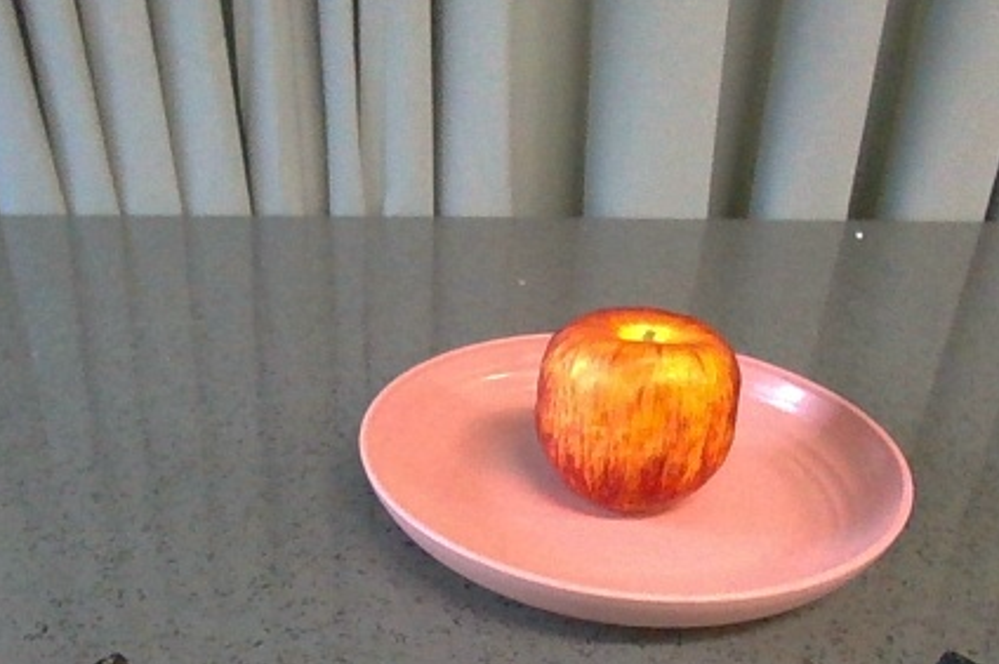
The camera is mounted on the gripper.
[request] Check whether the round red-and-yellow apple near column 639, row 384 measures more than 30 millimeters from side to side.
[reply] Yes
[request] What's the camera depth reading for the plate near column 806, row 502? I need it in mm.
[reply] 332
